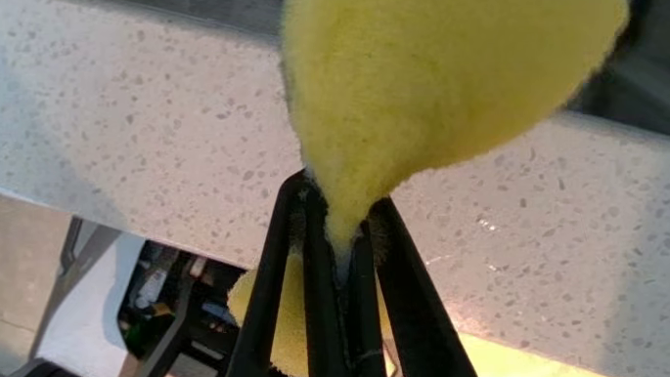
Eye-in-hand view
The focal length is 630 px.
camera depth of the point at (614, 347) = 0.279 m
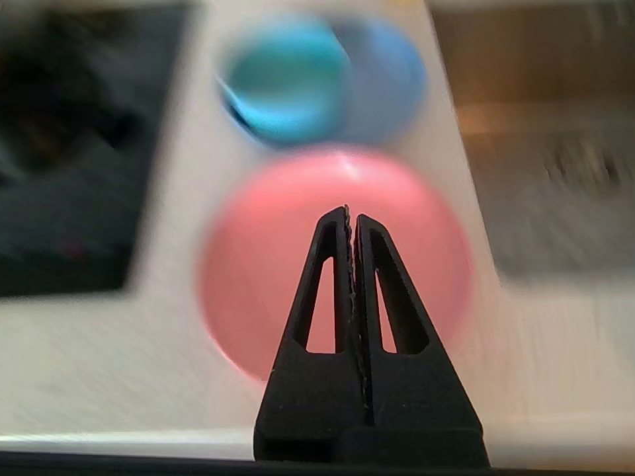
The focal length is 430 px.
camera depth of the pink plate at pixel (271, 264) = 0.351 m
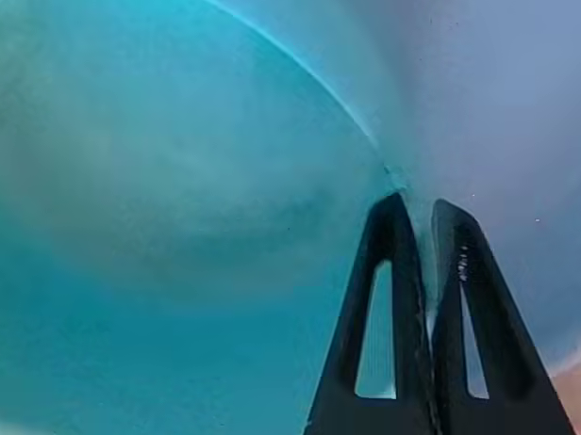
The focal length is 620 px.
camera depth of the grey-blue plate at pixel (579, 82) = 0.144 m
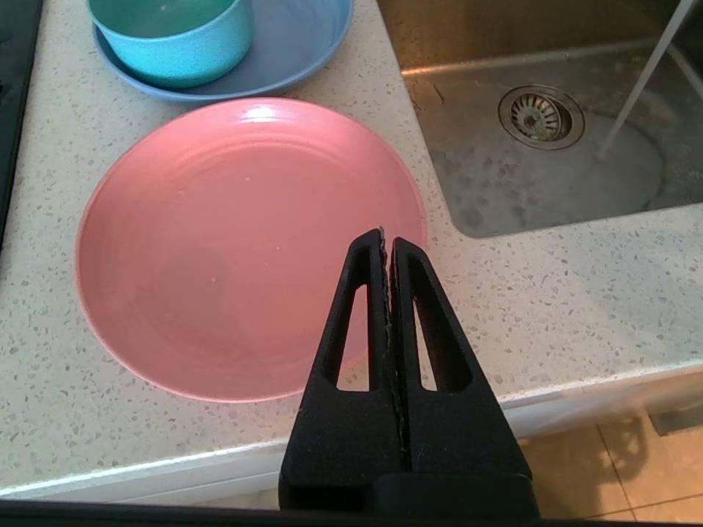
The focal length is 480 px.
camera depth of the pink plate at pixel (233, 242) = 0.302 m
